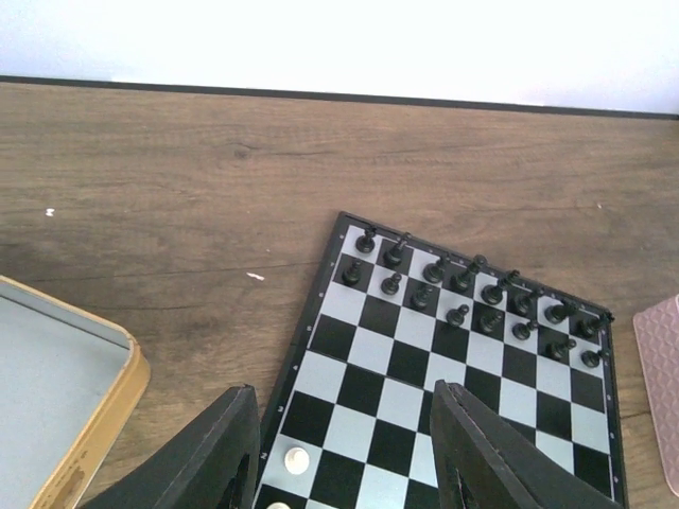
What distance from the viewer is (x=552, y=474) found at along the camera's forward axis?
5.6 centimetres

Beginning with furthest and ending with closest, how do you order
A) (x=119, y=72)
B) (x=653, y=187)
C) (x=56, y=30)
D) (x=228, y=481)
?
(x=653, y=187) > (x=119, y=72) > (x=56, y=30) > (x=228, y=481)

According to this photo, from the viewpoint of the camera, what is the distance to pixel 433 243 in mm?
400

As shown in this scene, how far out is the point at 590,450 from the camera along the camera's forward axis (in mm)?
324

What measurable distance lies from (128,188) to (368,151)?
25.1 cm

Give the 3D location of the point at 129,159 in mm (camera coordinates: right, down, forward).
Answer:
(-205, -95, 396)

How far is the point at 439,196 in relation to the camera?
0.46m

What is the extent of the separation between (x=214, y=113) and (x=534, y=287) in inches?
14.87

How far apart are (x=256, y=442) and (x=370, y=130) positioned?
0.44 m

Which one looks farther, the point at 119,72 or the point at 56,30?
the point at 119,72

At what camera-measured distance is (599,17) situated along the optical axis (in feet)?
1.70

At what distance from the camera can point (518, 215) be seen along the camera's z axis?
1.541 ft

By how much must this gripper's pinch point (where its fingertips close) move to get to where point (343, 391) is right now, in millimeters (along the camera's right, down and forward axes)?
(-1, 64, 213)

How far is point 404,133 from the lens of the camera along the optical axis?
19.78 inches

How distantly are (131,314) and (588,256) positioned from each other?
461mm

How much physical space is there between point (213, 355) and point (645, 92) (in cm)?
75.0

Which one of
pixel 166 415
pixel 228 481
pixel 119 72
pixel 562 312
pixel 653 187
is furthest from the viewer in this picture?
pixel 653 187

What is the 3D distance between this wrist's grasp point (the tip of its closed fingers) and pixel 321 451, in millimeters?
212

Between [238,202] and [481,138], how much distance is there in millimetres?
322

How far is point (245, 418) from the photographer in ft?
0.28

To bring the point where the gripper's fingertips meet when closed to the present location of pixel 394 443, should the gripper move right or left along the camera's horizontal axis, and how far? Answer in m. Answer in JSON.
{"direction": "right", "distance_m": 0.035}

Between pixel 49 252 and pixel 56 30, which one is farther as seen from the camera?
pixel 56 30

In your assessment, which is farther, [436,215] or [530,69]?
[530,69]

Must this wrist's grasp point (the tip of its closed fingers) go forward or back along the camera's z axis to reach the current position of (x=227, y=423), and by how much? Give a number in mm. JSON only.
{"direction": "back", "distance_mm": 22}

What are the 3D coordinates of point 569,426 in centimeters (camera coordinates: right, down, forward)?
(18.1, 13.6, 33.1)

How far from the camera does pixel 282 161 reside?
0.44 meters

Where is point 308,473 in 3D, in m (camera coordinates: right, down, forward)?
(-0.024, 0.143, 0.274)
